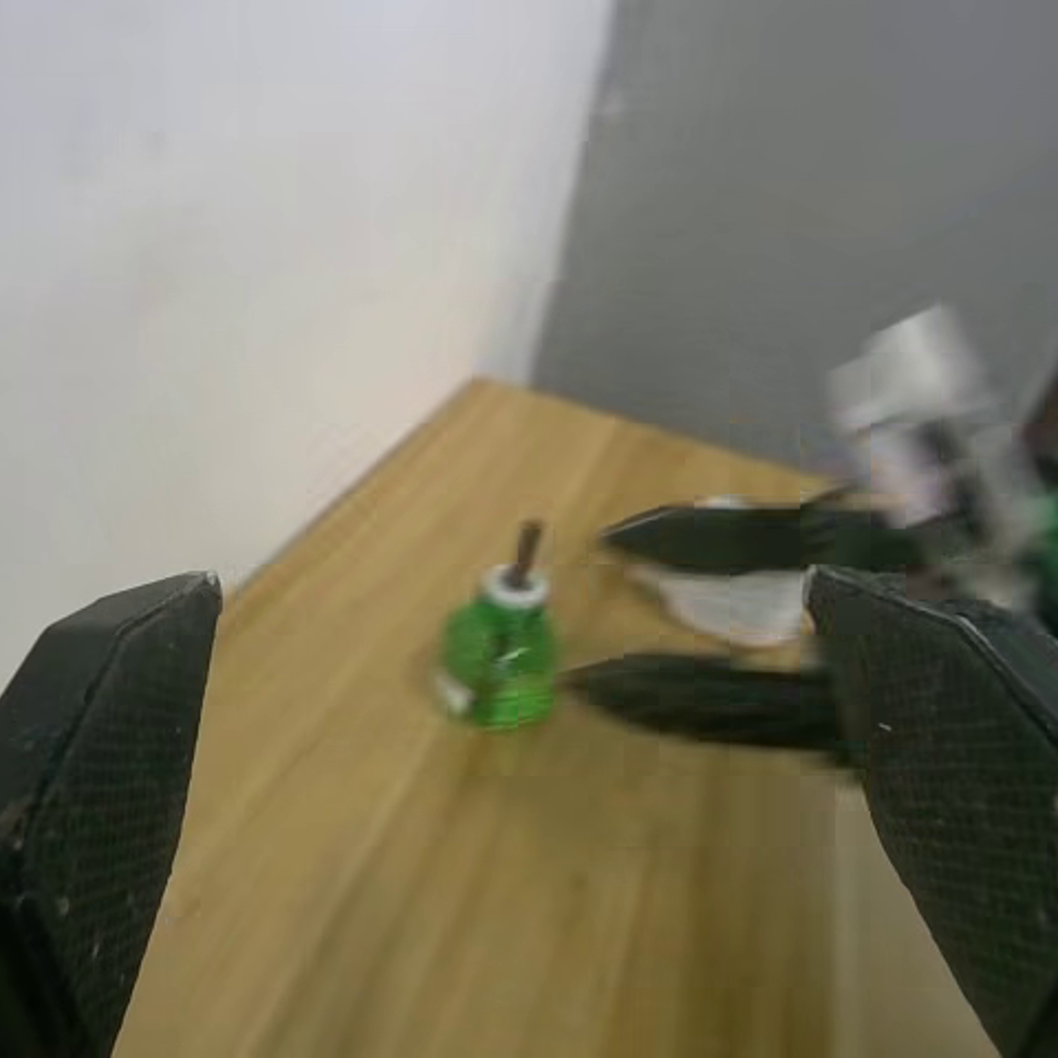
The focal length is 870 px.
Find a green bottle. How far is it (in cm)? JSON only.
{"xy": [499, 640], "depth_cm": 30.1}
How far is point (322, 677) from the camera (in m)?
0.322
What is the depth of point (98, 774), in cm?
6.9
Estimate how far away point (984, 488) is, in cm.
20.1
